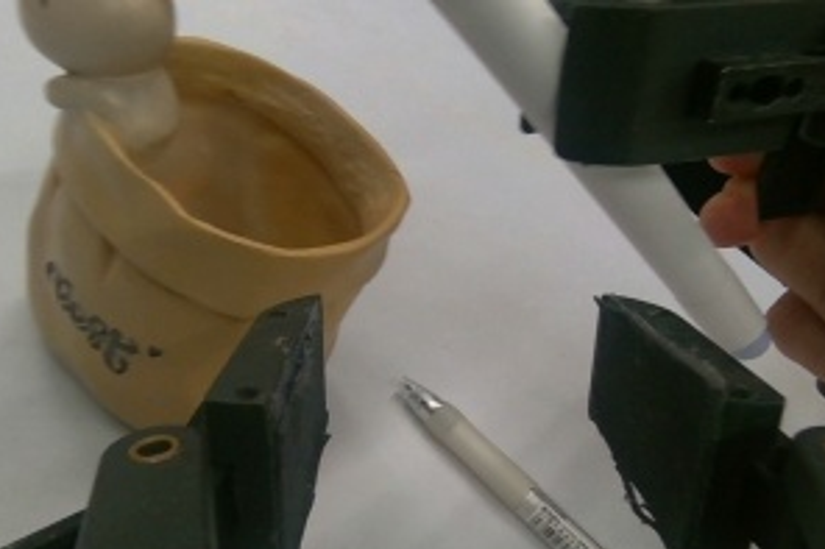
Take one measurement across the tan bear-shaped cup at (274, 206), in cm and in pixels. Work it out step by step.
Real size ≈ 8.6 cm
Edges: (35, 214), (405, 203)
Size in the image = √((405 − 35)² + (214 − 203)²) = 370 px
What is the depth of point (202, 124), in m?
0.165
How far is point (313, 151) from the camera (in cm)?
16.5
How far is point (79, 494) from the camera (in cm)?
14.5
